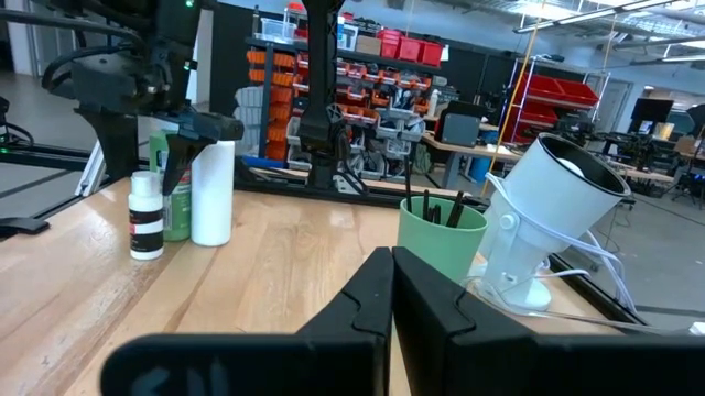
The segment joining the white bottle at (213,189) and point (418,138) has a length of 1.9 m.
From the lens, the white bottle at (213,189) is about 0.4 m away.
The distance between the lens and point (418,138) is 2.2 m.
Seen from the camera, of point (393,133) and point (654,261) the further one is point (654,261).
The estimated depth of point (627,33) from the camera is 4.6 m.
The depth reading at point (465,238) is 0.3 m.
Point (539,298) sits 0.4 m from the camera.
